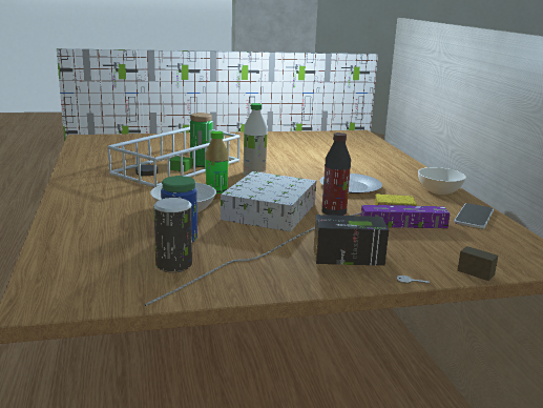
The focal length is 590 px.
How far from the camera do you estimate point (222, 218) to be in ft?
4.25

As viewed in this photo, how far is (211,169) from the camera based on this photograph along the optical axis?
4.593ft

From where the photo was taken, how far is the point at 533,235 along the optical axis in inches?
50.46

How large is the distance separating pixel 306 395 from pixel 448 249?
78.2 centimetres

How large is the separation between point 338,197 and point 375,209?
0.09 metres

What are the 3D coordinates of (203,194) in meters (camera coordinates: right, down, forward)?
(-0.160, -0.023, 1.382)

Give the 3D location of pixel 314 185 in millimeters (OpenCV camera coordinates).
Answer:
(102, -43, 1386)

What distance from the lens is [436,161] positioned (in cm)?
186.8

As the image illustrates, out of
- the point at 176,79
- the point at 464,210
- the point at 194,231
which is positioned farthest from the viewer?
the point at 176,79

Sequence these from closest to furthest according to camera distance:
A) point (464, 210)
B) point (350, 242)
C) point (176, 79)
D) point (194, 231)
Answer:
point (350, 242) → point (194, 231) → point (464, 210) → point (176, 79)

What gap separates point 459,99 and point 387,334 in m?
0.86

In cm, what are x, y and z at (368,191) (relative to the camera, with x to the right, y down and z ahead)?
(25.0, -3.1, 151.9)

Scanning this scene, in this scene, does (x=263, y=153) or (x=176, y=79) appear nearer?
(x=263, y=153)

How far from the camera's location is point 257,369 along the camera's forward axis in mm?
1867

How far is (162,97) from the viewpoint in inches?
78.40

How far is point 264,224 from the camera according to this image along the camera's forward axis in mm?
1266

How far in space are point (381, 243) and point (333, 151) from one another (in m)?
0.29

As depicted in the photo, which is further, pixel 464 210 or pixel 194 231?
pixel 464 210

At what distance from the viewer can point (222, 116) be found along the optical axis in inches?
81.07

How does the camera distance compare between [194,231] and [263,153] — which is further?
[263,153]

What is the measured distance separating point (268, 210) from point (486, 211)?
1.751ft

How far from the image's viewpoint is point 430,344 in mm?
1964

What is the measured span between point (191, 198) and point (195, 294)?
0.23m
